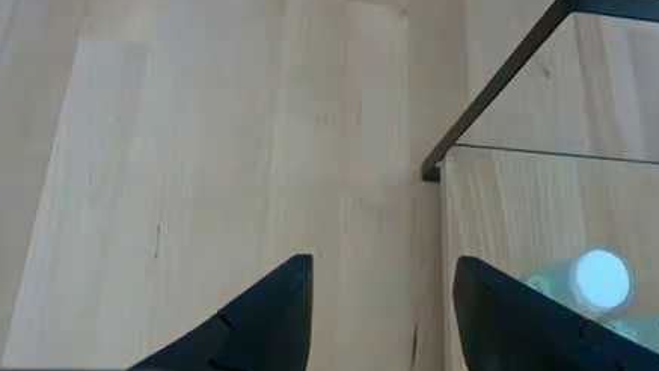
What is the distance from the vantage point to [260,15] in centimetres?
36.7

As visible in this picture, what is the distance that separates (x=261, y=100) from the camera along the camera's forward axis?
0.346 m

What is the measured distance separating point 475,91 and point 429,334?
18.3 cm

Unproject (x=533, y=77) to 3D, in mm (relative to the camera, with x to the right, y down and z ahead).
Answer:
(159, -84, 378)

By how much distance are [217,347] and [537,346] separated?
45mm

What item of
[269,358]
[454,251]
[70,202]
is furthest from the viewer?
[70,202]

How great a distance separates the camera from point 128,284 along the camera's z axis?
0.297m

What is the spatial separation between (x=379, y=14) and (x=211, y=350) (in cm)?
35.6

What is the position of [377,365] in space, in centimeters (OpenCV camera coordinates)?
(3.0, 11.1, 29.7)

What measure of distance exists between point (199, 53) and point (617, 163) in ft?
0.962

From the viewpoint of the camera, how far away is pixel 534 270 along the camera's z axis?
28.2cm

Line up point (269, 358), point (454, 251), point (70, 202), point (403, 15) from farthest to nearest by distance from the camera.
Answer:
point (403, 15) > point (70, 202) > point (454, 251) > point (269, 358)

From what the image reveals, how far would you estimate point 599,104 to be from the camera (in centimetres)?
37.7

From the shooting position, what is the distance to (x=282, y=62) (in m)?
0.357

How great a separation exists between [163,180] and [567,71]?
316mm

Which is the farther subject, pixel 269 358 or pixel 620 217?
pixel 620 217

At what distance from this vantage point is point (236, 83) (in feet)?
1.141

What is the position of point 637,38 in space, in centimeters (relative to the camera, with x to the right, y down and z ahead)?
(25.9, -12.4, 40.3)

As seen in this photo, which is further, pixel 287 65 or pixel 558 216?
pixel 287 65

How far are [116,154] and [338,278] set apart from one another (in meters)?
0.165

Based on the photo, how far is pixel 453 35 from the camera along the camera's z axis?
1.252ft

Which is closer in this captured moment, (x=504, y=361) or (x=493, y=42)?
(x=504, y=361)

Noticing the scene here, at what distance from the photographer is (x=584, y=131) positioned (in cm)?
36.8
